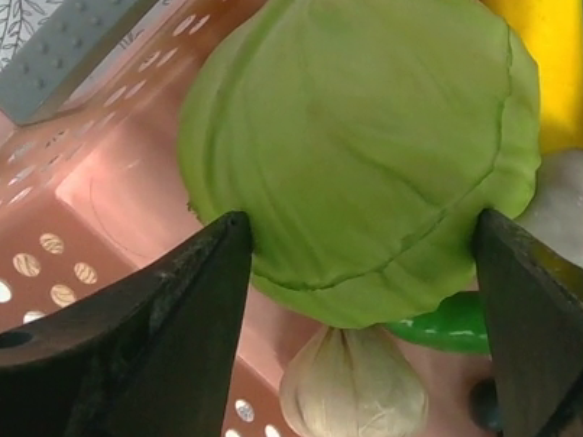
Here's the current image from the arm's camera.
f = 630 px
(1) The cabbage near (360, 109) width (m)? A rough figure will do.
Solution: Around 0.07 m
(2) Guess how far the basket near (36, 207) is from the lens. [m] A rough figure will do.
Solution: Around 0.21 m
(3) I'm wondering how far the cabbage near (360, 109) is from the basket near (36, 207). [m] A rough figure will do.
Solution: Around 0.14 m
(4) Give me the range from the camera to the cabbage near (360, 109). [m] A rough figure will do.
Solution: Around 0.13 m
